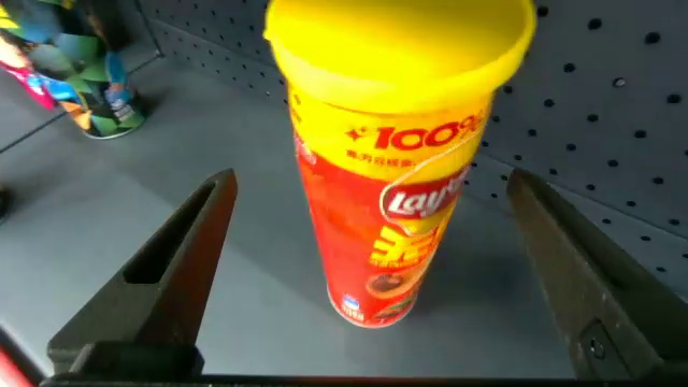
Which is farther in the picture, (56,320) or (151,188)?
(151,188)

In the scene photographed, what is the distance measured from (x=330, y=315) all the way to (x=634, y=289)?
0.693ft

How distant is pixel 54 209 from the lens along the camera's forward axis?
1.038 ft

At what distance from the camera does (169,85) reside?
421 mm

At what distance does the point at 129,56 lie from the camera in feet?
1.459

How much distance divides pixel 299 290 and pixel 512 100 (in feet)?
0.689

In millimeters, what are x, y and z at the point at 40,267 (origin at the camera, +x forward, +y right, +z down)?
(283, -244, 58)

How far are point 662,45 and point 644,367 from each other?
19.6cm

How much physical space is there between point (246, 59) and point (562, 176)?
32.3 centimetres

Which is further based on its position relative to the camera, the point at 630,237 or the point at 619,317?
the point at 630,237

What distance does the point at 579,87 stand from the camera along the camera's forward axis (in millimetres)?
218

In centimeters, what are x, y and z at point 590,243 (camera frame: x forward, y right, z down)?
(8.8, 6.2, 1.2)

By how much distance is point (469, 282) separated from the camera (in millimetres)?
275

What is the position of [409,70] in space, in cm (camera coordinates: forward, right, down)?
(8.0, 1.5, -2.8)

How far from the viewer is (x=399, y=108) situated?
81 millimetres

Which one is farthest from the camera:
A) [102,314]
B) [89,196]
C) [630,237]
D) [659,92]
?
[89,196]

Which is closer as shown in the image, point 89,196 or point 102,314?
point 102,314

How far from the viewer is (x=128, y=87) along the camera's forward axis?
0.345 metres

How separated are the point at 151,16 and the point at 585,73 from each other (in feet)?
1.538

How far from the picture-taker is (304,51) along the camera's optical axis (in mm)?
84

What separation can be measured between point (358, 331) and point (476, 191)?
0.159 metres

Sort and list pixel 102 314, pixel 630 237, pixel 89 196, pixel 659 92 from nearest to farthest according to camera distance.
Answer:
pixel 102 314, pixel 659 92, pixel 630 237, pixel 89 196

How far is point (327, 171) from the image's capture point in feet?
0.374
